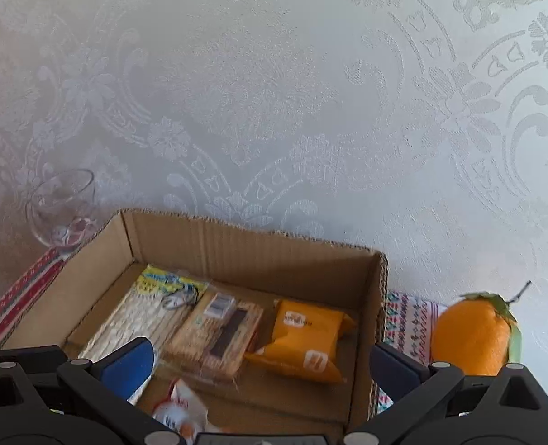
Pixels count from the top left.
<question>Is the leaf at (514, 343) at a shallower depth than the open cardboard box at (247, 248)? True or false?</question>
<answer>True.</answer>
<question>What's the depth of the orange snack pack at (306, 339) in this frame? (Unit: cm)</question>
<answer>23.1 cm.</answer>
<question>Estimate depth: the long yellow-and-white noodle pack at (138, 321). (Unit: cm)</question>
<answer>25.7 cm.</answer>
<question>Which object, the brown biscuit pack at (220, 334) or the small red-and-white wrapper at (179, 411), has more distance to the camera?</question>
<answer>The brown biscuit pack.</answer>
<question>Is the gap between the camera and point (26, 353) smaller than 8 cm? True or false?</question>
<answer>False.</answer>
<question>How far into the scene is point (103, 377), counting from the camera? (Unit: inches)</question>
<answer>3.3 in.</answer>
